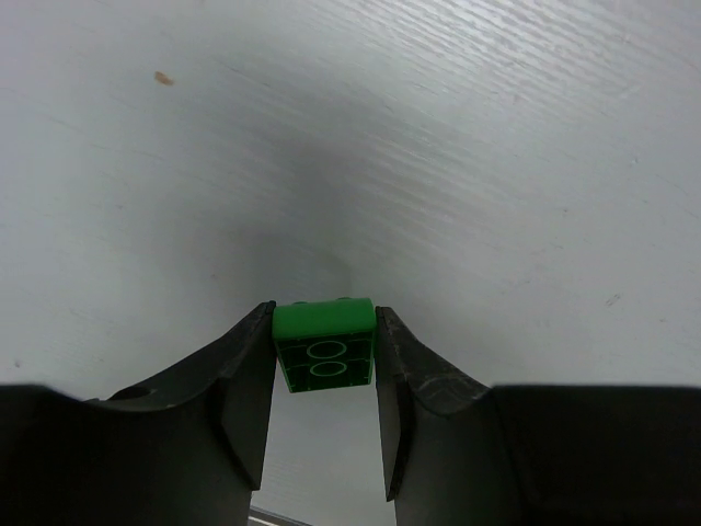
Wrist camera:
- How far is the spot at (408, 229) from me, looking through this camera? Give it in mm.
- 172 mm
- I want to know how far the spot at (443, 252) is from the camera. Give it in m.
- 0.18 m
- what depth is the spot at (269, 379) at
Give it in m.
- 0.13 m
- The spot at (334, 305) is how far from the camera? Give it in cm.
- 13 cm
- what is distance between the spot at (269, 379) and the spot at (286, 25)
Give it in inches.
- 5 in
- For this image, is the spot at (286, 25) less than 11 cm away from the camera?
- no
